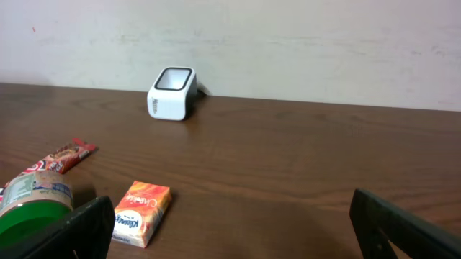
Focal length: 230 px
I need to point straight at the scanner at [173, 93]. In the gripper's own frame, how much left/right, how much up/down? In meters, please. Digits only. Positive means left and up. (0.119, -0.066)
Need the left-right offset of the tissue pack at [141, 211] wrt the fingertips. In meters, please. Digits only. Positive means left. 0.101
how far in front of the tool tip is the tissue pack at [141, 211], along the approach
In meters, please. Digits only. 0.131
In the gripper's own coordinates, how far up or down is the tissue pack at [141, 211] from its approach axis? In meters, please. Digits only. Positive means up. -0.127
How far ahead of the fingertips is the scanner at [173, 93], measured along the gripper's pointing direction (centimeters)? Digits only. 40.5
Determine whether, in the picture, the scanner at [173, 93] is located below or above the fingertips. above
